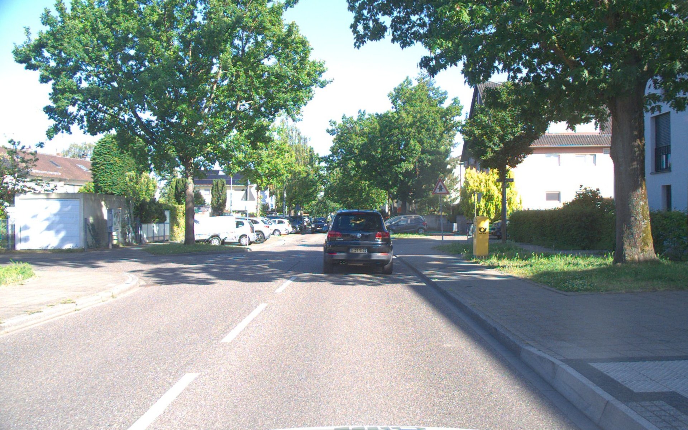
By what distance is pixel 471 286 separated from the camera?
11412mm

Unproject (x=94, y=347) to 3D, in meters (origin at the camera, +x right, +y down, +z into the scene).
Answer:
(-2.96, 1.50, 6.72)

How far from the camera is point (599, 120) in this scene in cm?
1457

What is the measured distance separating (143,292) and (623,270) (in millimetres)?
9914

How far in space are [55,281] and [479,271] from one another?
991 centimetres

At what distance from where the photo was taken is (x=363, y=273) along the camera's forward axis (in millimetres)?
14948

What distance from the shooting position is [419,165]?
175 ft

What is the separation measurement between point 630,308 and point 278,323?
495 cm

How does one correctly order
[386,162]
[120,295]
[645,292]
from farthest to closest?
[386,162] → [120,295] → [645,292]

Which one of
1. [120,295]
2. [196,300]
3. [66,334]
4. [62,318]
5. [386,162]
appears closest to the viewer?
[66,334]

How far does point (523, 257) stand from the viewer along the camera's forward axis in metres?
17.7

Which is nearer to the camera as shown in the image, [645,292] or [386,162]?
[645,292]

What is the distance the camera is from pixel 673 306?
816 cm

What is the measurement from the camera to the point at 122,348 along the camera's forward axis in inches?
258

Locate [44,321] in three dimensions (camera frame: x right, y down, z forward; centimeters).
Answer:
(-455, 156, 863)

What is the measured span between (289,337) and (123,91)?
19.7 meters

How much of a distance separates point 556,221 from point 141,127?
1910cm

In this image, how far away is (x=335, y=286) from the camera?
1224cm

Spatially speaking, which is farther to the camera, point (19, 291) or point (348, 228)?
point (348, 228)

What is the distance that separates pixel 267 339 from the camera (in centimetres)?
710

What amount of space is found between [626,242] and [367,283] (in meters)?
5.97

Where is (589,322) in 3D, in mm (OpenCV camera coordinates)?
(3016, 1327, 7275)

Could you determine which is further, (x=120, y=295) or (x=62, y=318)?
(x=120, y=295)
